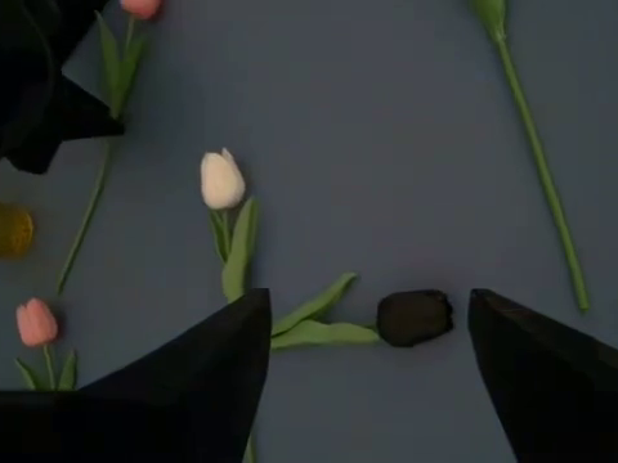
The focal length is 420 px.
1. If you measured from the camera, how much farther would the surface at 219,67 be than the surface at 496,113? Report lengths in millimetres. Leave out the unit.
129
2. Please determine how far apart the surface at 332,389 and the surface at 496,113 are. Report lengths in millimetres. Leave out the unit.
215
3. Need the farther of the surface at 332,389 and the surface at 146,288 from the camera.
surface at 146,288
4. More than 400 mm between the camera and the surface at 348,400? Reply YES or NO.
NO
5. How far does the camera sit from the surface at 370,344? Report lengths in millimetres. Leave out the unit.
282
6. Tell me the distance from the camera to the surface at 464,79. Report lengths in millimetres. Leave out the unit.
277
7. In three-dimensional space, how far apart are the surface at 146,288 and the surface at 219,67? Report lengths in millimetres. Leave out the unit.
216
